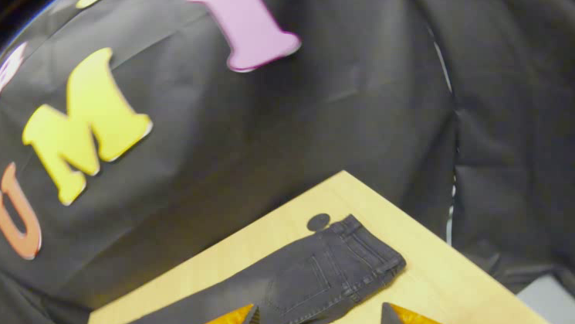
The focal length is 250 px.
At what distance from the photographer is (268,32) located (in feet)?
1.553

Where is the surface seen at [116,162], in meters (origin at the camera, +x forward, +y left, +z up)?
(0.464, 0.385, 0.021)

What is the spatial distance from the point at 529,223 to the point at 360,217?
629mm

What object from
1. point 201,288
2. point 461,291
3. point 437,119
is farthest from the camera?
point 437,119

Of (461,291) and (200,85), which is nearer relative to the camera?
(461,291)

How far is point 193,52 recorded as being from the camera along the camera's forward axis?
45.6 cm

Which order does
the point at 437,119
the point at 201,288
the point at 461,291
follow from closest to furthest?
1. the point at 461,291
2. the point at 201,288
3. the point at 437,119

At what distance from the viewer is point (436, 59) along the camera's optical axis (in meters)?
0.543

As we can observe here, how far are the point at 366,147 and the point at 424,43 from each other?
0.377 meters

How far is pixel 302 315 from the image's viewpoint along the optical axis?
0.278 metres

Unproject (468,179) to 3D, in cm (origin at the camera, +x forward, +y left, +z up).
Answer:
(60.7, -54.6, -3.5)

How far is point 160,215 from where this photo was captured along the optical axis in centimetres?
51.8

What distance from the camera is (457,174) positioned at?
24.81 inches

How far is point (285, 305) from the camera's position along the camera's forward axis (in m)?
0.305

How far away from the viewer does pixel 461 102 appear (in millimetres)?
558

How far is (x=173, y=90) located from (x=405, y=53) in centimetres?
55.3

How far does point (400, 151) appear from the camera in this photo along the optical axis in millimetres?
599

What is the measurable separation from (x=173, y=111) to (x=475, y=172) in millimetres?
816

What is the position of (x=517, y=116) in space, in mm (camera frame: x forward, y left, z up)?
(430, -581, 181)

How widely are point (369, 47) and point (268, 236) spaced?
0.552m

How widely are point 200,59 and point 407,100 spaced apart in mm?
497

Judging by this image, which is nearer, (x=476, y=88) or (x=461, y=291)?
(x=461, y=291)
